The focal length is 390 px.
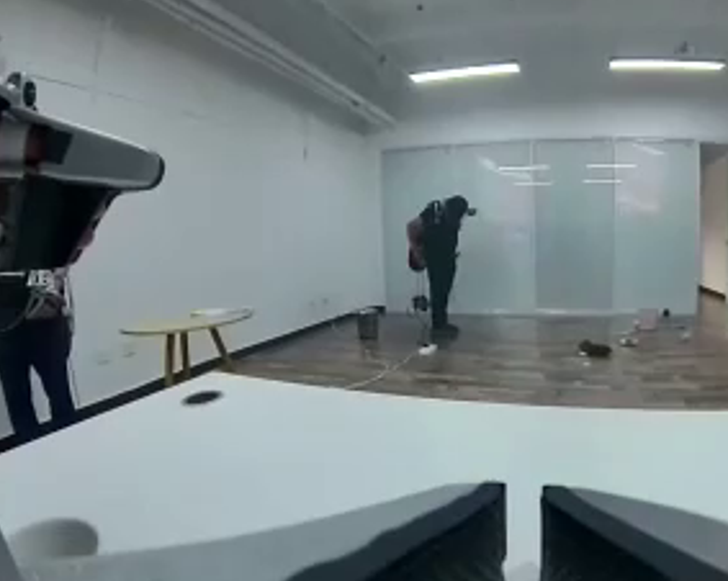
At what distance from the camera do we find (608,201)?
3739 millimetres

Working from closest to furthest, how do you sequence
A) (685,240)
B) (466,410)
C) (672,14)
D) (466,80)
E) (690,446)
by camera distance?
(690,446) < (466,410) < (672,14) < (685,240) < (466,80)

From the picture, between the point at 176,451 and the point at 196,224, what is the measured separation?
9.741 ft

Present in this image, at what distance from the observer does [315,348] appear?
3.708m

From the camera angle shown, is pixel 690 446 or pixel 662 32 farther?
pixel 662 32

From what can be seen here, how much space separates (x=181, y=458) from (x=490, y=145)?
4698mm

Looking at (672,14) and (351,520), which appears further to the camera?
(672,14)

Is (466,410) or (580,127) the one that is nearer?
(466,410)

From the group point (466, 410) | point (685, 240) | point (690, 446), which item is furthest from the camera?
point (685, 240)

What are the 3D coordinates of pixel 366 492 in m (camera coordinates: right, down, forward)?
(-0.007, 0.174, 0.330)

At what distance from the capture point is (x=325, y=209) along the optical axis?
14.435 ft

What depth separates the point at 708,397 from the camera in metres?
1.551

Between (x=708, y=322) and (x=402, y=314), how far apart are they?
354.8 centimetres

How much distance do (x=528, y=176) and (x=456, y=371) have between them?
2740mm

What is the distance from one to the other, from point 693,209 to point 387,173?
3787 mm

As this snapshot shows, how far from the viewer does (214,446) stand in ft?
1.470

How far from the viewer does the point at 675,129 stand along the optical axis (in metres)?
3.247

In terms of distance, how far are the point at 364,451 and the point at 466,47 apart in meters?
4.780

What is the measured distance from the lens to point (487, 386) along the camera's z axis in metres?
2.323

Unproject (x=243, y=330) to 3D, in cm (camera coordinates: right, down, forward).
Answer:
(-103.6, 32.9, 353.3)

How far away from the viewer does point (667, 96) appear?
3.248 m

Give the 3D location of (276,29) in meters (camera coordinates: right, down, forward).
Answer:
(-0.925, -2.293, 3.395)

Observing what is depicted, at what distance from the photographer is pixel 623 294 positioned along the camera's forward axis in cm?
373.2
